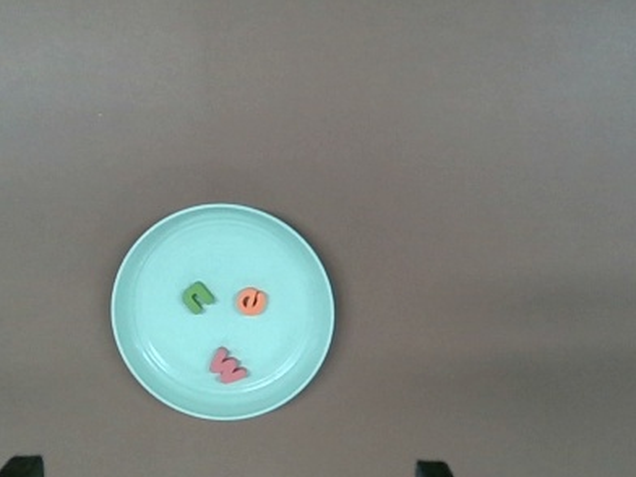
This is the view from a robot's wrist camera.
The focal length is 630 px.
1. Estimate depth: point 158,476. Use m.
0.604
2. Can you tell how far point 609,456 is from the camera, in m?
0.612
3. Camera distance of point 563,73, in m?
0.558
4. Determine whether point 557,307 is positioned at a distance of less than 0.3 meters from the camera. Yes or no?
no
5. Next, the distance between point 609,456 and point 158,42. Use m.
0.569
